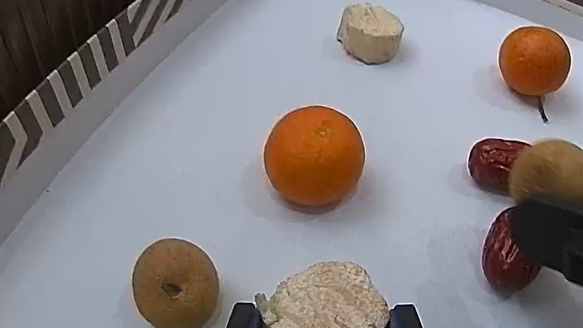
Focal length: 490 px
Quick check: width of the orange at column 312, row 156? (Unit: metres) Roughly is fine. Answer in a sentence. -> From the image, the width of the orange at column 312, row 156 is estimated at 0.03 metres.
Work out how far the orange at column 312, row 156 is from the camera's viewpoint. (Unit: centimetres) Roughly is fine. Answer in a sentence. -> The range from the camera to the orange at column 312, row 156 is 14 centimetres.
